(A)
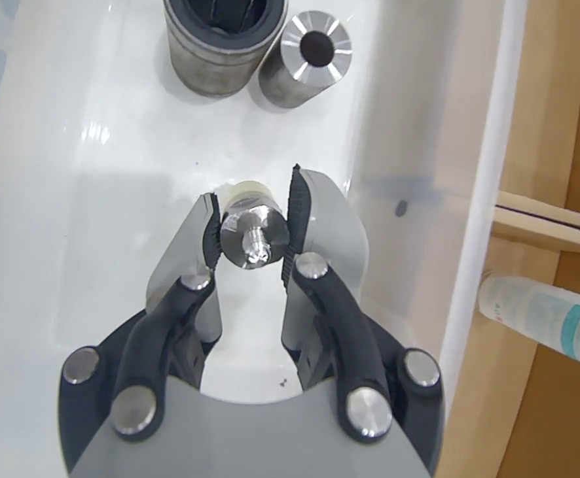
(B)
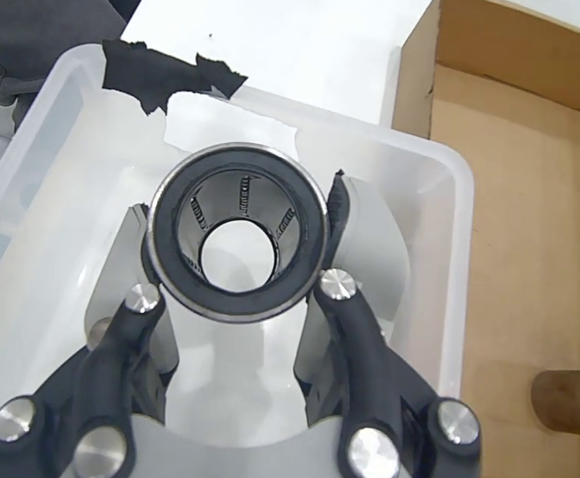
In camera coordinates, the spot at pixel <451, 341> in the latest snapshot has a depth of 5.9 in.
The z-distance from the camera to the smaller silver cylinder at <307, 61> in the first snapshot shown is 5.9 in.
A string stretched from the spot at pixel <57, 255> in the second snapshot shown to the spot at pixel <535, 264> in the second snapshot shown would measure 13.1 in.
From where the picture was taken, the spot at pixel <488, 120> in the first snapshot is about 5.0 in away.
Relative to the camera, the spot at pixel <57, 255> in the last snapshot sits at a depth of 8.5 in.
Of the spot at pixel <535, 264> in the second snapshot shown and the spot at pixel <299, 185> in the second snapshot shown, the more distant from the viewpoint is the spot at pixel <535, 264> in the second snapshot shown.
